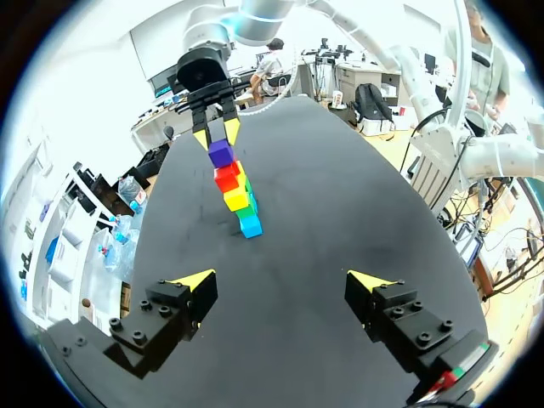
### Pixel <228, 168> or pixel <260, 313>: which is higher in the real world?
pixel <228, 168>

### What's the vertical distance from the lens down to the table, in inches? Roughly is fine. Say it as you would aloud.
eleven inches

